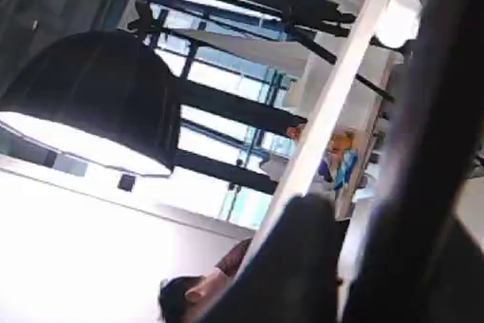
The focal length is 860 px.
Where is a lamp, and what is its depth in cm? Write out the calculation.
Position in the image: (89, 103)
Edges: (77, 158), (116, 32)
Apparent size = √((116 − 77)² + (158 − 32)²) = 132 px
True size ≈ 54.5 cm
Depth = focal length × true size / apparent size = 860 × 54.5 / 132 = 355.1 cm
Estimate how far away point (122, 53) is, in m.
3.572
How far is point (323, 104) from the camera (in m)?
0.428
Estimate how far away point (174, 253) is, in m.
4.001
